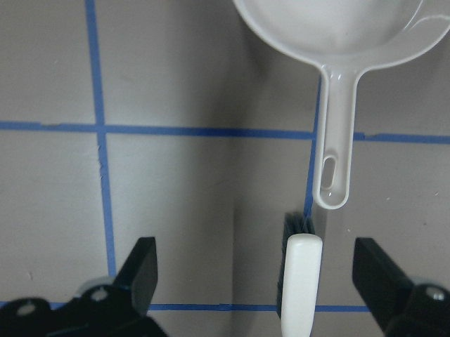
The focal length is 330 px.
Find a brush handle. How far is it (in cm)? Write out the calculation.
Pixel: (304, 249)
Edges: (283, 284), (317, 287)
Size in the image = √((317 − 283)² + (287 − 284)²) = 34 px
Physical size ≈ 3.8 cm
Distance = focal length × physical size ÷ size in the image = 330 × 3.8 ÷ 34 = 36.9 cm
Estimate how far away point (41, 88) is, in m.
0.343
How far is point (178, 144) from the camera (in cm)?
36.7
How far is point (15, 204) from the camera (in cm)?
38.0
